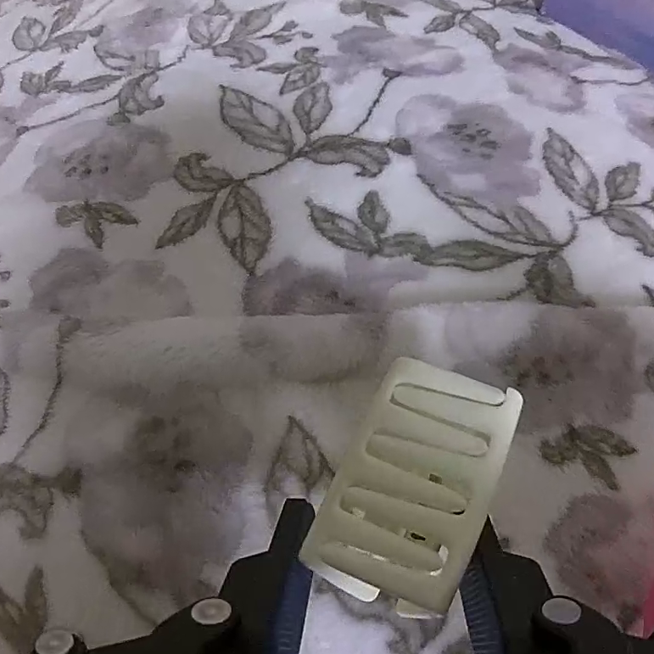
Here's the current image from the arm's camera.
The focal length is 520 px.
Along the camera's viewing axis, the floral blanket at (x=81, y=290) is 17.1 centimetres out.
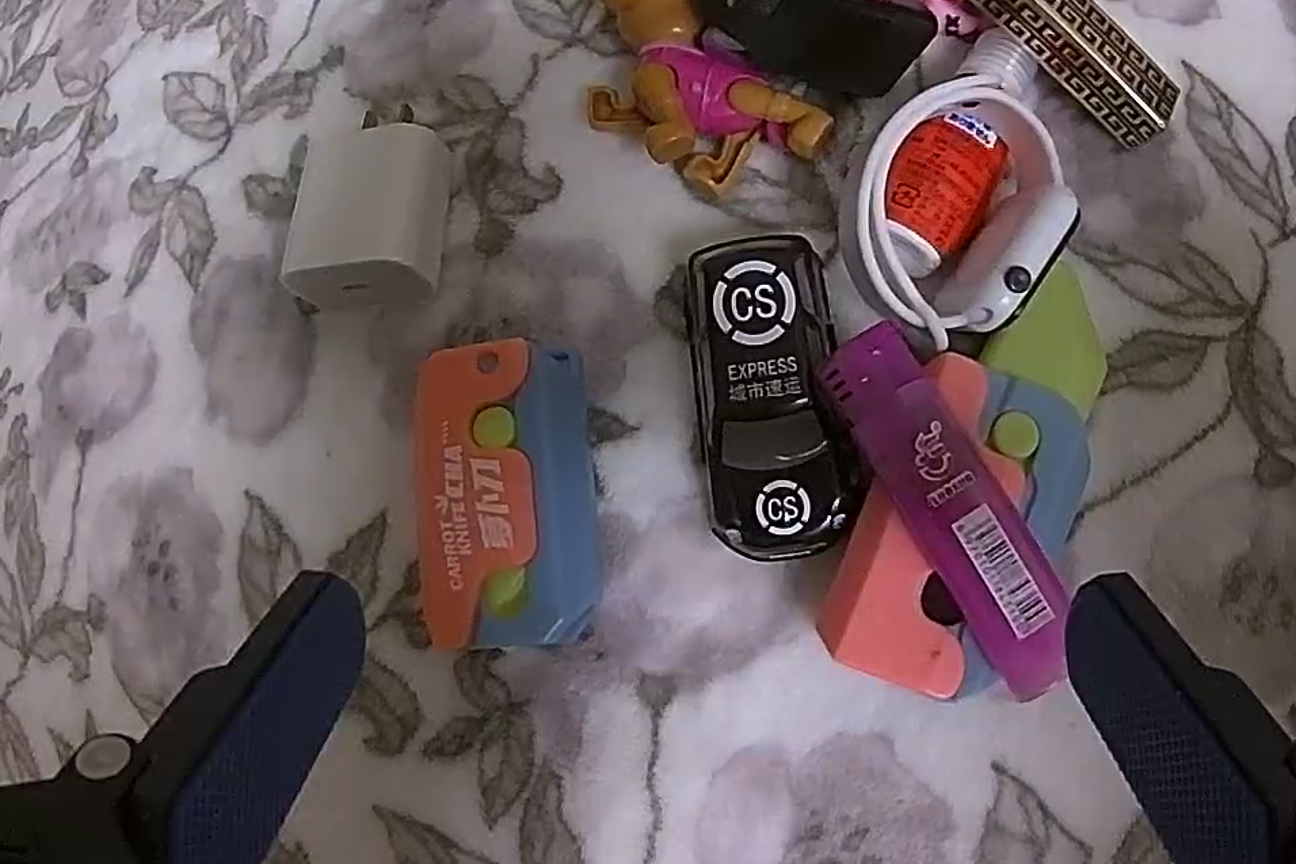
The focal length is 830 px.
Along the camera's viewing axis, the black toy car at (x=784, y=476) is 17.2 centimetres out.
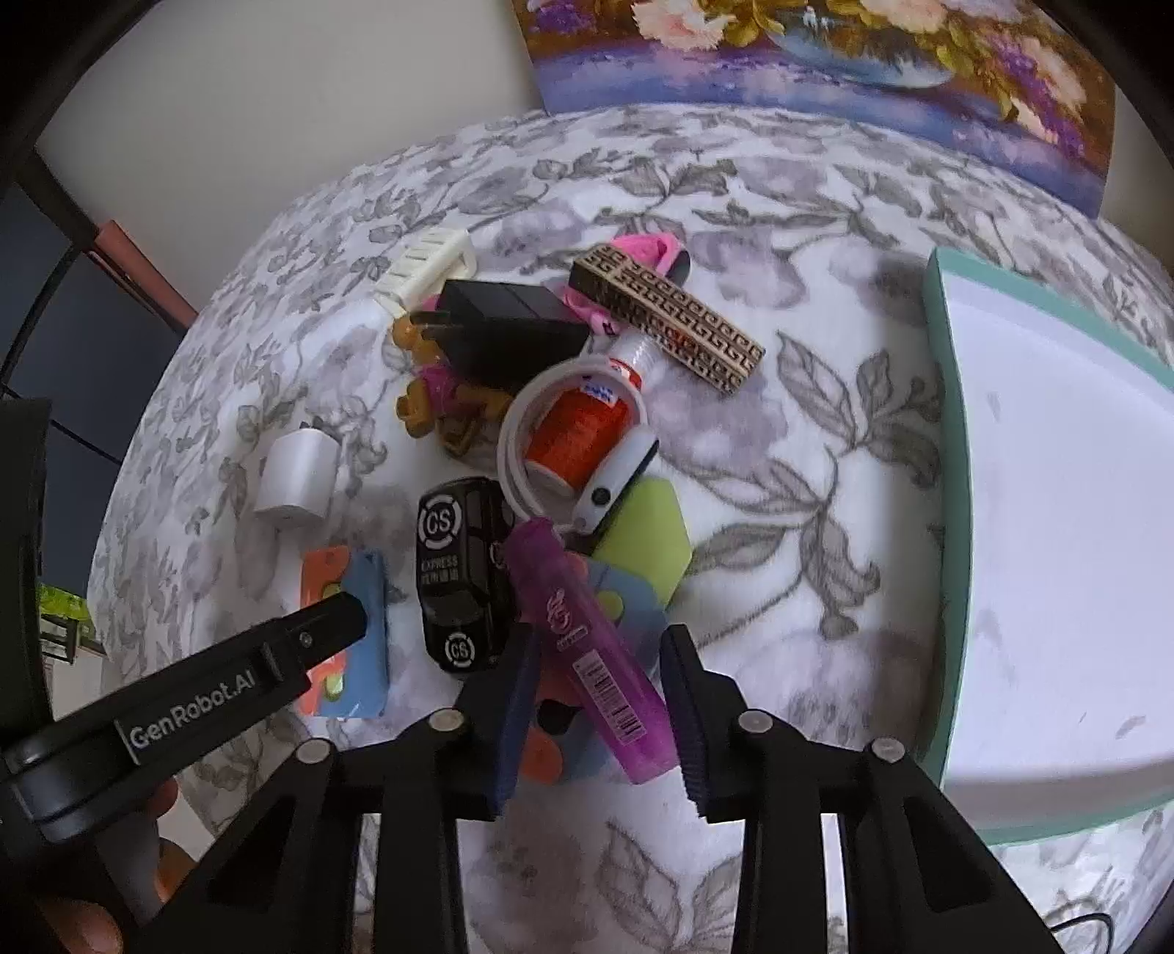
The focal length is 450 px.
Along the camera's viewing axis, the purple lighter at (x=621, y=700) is 11.3 centimetres out.
